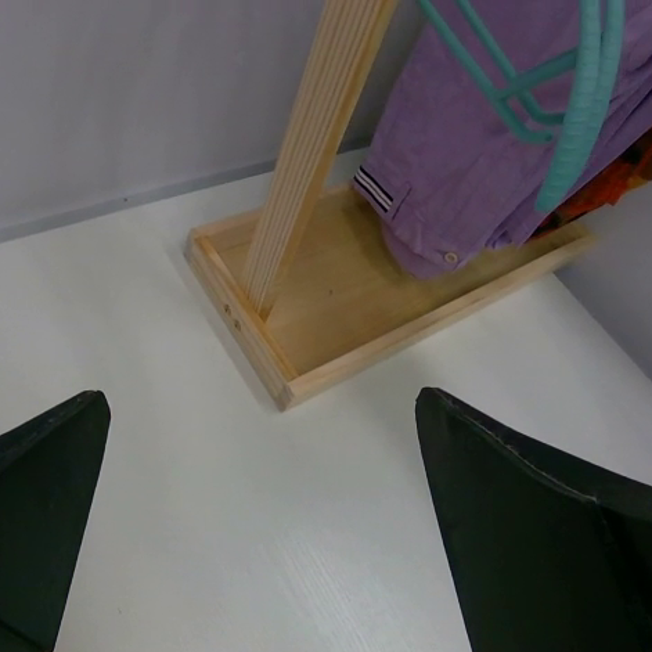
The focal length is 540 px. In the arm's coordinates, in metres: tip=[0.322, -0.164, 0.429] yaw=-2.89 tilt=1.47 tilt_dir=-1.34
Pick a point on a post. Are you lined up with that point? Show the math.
Post: pixel (352, 26)
Going straight down, the gripper lands at: (167, 606)
Gap right in the image: about 0.066 m
Gap up in the image: about 0.293 m
Image right, in the arm's axes = (cos(yaw), sin(yaw)) = (cos(-2.89), sin(-2.89)) = (-0.969, -0.249)
Image up, in the arm's axes = (-sin(yaw), cos(yaw)) = (0.249, -0.969)
Move = gap right * image right + gap up * image up = 0.066 * (-0.969, -0.249) + 0.293 * (0.249, -0.969) = (0.009, -0.300) m
Goal = tip + move = (0.322, -0.164) + (0.009, -0.300) = (0.331, -0.464) m
Length of the move = sqrt(0.009^2 + (-0.300)^2) = 0.300 m
Lined up (within 0.02 m)? 0.300 >= 0.02, so no
